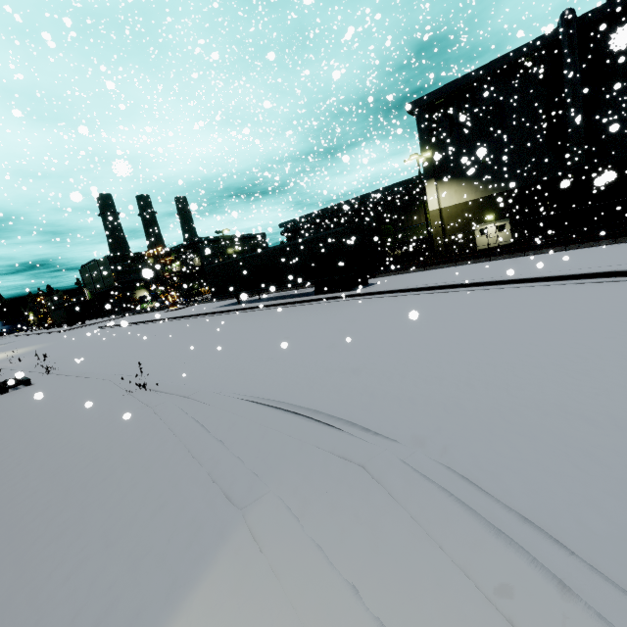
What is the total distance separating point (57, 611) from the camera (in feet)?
6.99

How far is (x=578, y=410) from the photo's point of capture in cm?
350

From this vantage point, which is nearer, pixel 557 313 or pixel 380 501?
pixel 380 501

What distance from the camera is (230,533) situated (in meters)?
2.47

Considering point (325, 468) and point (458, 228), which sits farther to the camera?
point (458, 228)

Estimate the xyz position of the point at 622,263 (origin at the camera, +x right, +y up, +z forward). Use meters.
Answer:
(9.51, 1.55, 9.64)

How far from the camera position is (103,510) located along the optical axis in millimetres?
3088

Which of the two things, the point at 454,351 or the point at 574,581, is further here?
the point at 454,351

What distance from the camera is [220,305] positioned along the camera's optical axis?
98.0 feet

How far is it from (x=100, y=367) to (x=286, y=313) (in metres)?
8.56

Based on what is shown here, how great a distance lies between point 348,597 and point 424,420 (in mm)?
2488

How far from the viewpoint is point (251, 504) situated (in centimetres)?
275

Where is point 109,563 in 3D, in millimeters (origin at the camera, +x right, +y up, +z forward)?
(-1588, -1946, 2438)

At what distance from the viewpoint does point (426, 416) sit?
404 cm

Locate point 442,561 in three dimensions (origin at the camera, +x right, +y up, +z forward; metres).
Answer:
(0.79, -1.52, 1.92)

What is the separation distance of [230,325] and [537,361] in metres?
14.0

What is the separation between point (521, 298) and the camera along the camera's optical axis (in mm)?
9188

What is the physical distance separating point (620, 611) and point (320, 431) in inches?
98.5

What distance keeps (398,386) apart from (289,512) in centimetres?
300

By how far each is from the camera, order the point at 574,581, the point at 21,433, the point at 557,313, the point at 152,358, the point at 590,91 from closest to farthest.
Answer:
the point at 574,581
the point at 21,433
the point at 557,313
the point at 152,358
the point at 590,91

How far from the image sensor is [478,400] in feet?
13.6

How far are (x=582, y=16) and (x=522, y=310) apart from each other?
3012cm

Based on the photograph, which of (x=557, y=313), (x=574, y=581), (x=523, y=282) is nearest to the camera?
(x=574, y=581)
